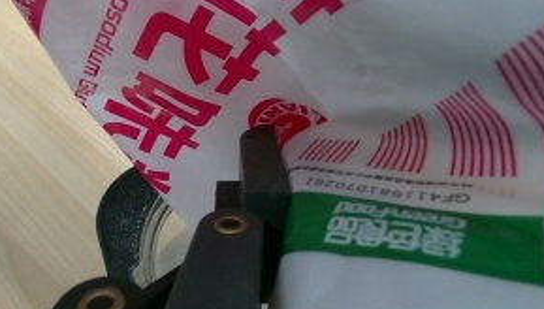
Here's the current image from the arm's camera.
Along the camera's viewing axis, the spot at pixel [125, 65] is 0.088m out.
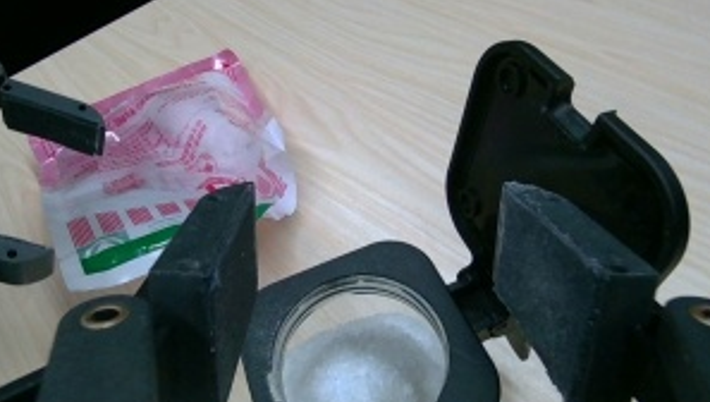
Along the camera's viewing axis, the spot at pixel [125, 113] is 0.331m out.
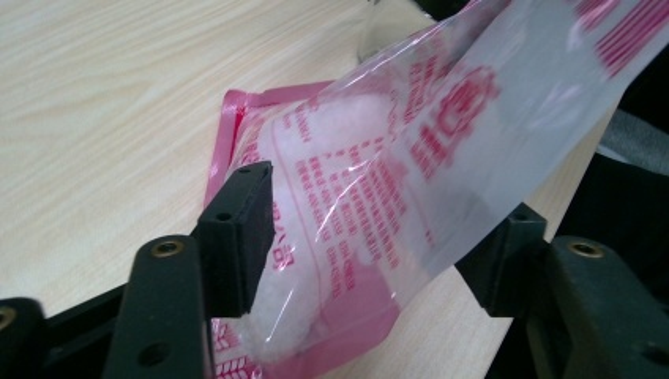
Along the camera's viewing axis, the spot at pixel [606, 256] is 0.068m out.
